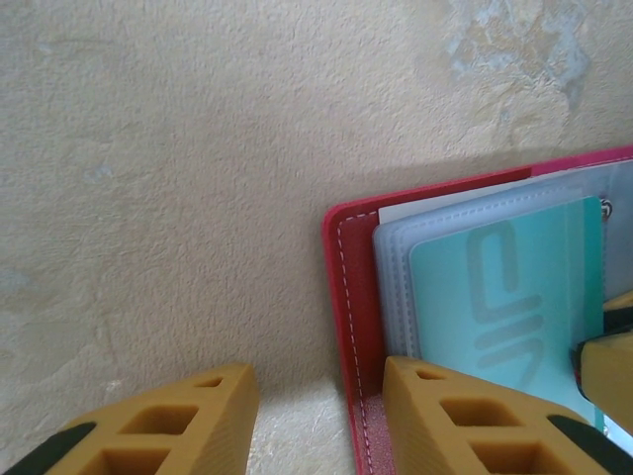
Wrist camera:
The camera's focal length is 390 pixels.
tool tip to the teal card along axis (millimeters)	7
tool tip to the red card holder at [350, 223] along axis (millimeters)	11
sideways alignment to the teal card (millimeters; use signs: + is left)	-46
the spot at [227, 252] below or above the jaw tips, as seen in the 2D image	above
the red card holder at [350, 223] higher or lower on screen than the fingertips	higher
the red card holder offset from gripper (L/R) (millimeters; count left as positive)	-8
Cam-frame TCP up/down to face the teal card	up
